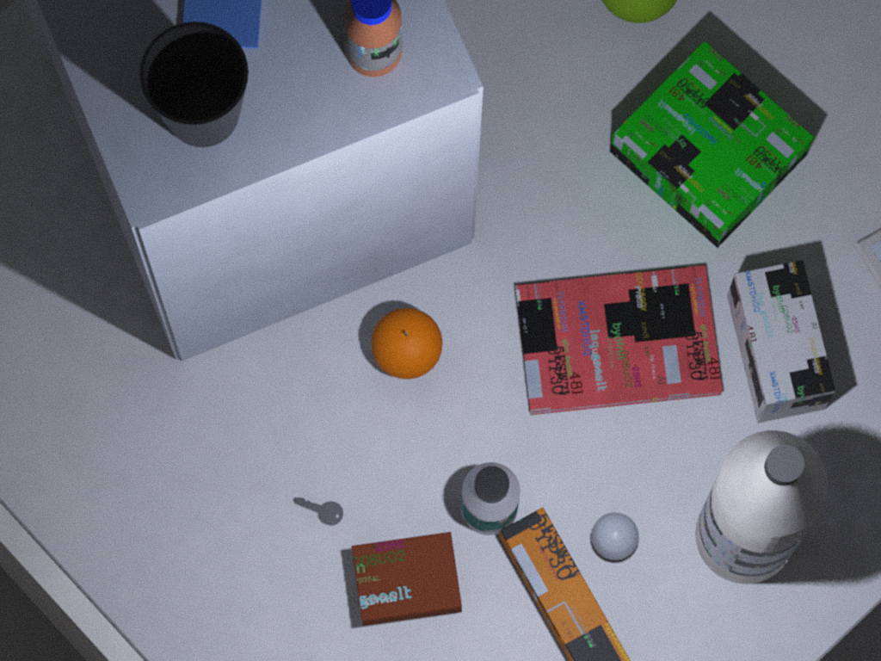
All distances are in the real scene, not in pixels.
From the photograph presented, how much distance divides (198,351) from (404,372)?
0.624ft

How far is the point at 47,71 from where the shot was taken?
278.0 cm

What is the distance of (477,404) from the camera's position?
2.705m

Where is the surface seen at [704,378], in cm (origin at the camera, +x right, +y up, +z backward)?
(23.6, -4.3, -269.9)

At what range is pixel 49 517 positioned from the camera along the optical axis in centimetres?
267.7

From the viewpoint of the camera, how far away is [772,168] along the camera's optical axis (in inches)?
106.40

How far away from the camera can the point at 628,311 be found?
2.714 meters

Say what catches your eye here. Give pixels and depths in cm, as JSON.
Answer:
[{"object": "bottle", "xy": [760, 506], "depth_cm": 241.7}, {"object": "box", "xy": [711, 144], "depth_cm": 270.8}]

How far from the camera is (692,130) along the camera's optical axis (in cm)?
271.1

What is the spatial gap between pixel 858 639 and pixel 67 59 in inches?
52.21

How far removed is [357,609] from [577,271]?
1.205 ft

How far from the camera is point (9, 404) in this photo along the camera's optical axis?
2702 millimetres

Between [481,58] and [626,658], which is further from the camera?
[481,58]

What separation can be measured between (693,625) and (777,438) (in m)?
0.282

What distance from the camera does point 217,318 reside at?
2626 mm

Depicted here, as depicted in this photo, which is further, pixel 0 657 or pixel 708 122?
pixel 0 657

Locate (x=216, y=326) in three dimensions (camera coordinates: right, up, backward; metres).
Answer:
(-0.197, 0.003, -2.651)

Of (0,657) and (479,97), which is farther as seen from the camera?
(0,657)
